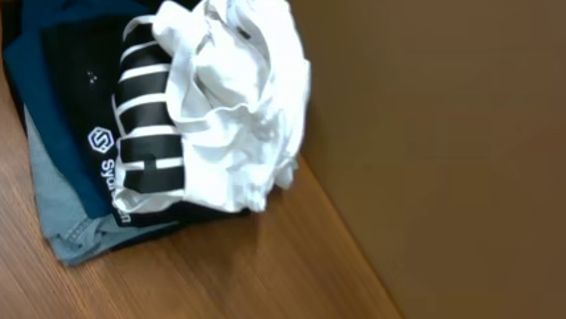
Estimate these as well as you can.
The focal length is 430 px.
Point (x=291, y=143) nearer to the lens than point (x=542, y=246)? Answer yes or no.
yes
How much distance separates the camera from point (x=378, y=182), in millimeters? Number only.
587
Find the depth of point (x=171, y=207). Answer in millimeters. Number only.
404
What's nearer the camera in this picture, point (x=439, y=195) or point (x=303, y=205)?
point (x=439, y=195)
Is point (x=28, y=36) more distant from the camera than 600 millimeters? Answer yes or no.
no
How far is point (x=303, y=205) away from point (x=28, y=36), in millimeters? Number only.
397
